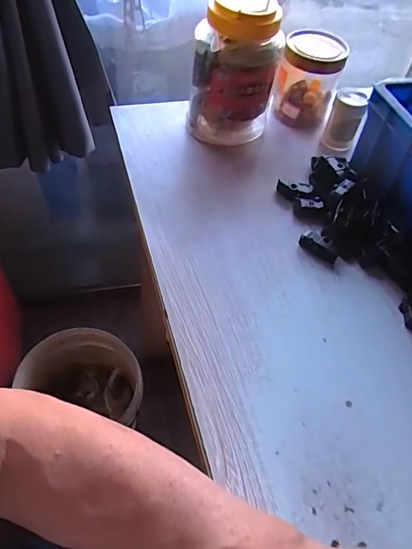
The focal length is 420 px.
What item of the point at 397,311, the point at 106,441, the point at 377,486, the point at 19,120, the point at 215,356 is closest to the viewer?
the point at 106,441

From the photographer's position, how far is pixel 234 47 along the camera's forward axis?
0.498m

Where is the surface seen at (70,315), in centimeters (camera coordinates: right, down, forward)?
(-42.8, 13.0, 133.3)

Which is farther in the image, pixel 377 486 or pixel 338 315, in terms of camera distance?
pixel 338 315

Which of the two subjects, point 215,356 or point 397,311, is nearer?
point 215,356

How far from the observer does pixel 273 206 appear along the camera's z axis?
546mm

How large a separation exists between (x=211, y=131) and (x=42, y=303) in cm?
86.0

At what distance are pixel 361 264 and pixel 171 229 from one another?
0.221 m

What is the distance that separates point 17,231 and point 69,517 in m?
1.229

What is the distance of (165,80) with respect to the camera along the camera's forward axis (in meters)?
1.109

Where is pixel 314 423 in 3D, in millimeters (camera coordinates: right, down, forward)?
(95, 131, 372)

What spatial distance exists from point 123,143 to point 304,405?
15.65 inches

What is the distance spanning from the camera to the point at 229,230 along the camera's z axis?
1.650 ft

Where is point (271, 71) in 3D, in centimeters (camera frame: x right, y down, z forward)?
(8.2, -25.3, 52.7)

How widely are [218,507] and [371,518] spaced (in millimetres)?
133

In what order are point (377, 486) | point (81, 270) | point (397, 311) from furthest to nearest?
point (81, 270), point (397, 311), point (377, 486)

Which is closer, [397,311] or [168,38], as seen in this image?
[397,311]

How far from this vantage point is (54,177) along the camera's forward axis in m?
1.089

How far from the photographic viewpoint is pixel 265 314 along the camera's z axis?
434mm

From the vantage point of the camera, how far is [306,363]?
40.6cm

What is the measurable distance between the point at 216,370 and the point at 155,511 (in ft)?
0.466

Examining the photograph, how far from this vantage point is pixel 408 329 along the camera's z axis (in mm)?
438

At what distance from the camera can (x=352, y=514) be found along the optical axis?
332 millimetres
